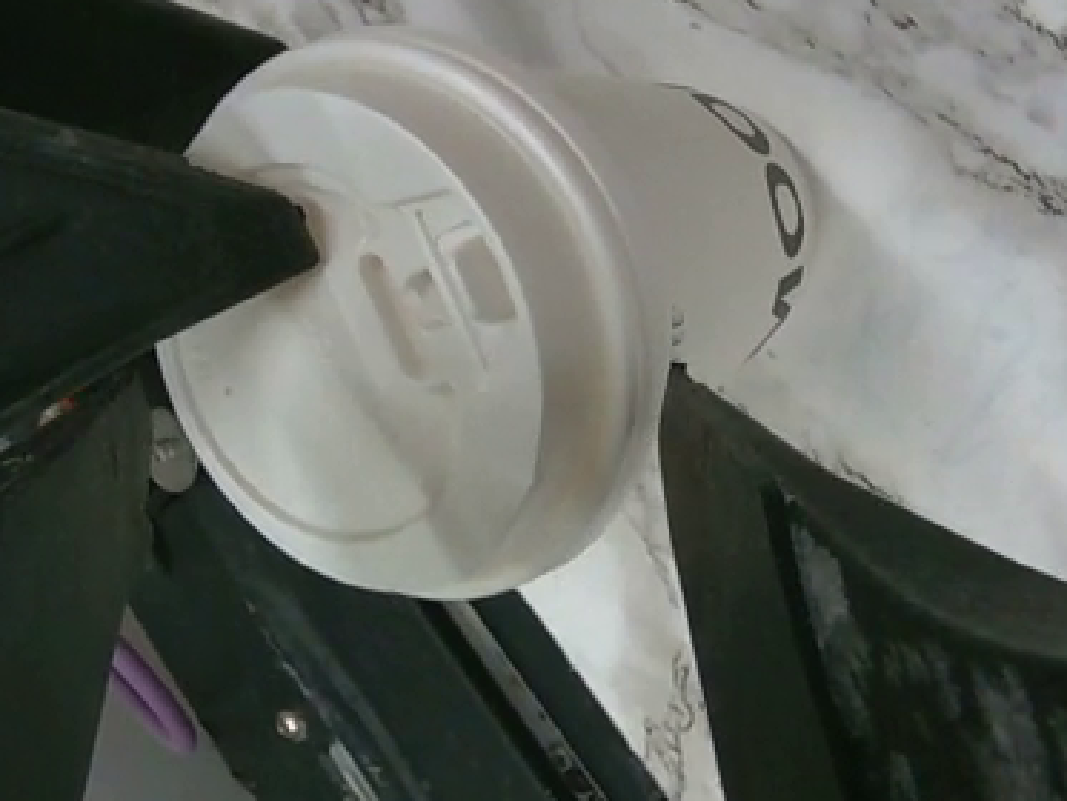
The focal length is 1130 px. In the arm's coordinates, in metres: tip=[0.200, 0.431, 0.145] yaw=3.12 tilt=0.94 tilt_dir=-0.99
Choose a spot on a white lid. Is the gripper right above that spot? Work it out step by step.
White lid: at (424, 413)
Where the gripper would land: (433, 398)
Offset right in the picture ≈ -0.002 m
Offset up in the picture ≈ -0.002 m
Picture right, in the arm's axes = (cos(yaw), sin(yaw)) = (cos(3.12), sin(3.12)) = (-1.000, 0.022)
Picture up, in the arm's axes = (-sin(yaw), cos(yaw)) = (-0.022, -1.000)
Move = offset right × picture right + offset up × picture up = -0.002 × (-1.000, 0.022) + (-0.002) × (-0.022, -1.000) = (0.002, 0.002) m
Goal = tip + move = (0.200, 0.431) + (0.002, 0.002) = (0.202, 0.433) m
Distance to move = √(0.002² + 0.002²) = 0.003 m
Lined up (within 0.02 m)? 0.003 < 0.02, so yes
